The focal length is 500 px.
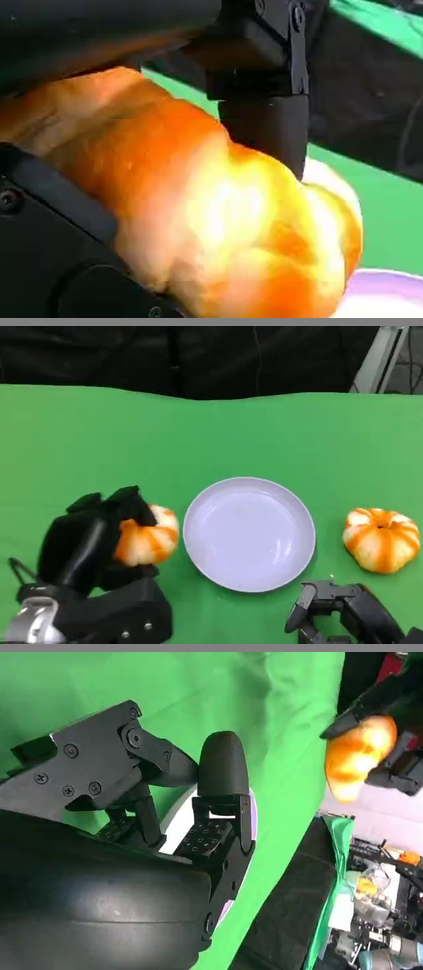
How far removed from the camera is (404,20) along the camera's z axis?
1030 mm

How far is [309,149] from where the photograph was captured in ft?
1.727

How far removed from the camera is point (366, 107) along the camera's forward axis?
948mm

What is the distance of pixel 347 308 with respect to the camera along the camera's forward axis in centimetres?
29.2

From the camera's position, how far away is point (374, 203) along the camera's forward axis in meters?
0.455

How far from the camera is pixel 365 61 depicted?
92.1 centimetres

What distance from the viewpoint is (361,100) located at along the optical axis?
3.104 feet

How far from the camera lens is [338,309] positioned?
0.289 meters

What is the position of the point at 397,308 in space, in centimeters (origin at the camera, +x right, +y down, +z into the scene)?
(11.5, 9.3, 30.3)

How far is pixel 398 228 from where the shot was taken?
0.424 metres

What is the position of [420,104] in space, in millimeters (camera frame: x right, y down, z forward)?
(394, -103, 924)

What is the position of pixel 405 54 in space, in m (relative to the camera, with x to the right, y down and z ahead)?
(0.356, -0.194, 0.902)
